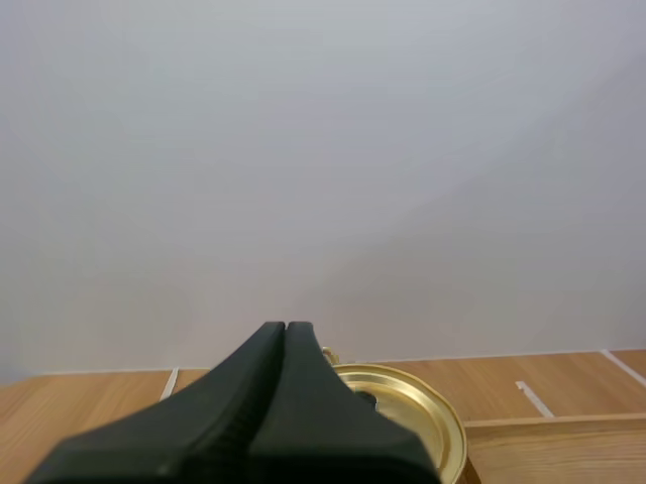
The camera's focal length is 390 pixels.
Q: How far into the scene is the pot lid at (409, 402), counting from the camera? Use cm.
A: 36.4 cm
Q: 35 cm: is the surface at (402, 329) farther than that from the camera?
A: yep
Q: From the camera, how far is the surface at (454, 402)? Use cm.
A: 46.8 cm
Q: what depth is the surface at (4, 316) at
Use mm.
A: 484 mm
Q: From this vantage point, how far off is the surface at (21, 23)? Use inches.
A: 15.3 in
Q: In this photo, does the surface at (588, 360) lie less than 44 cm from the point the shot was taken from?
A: nope
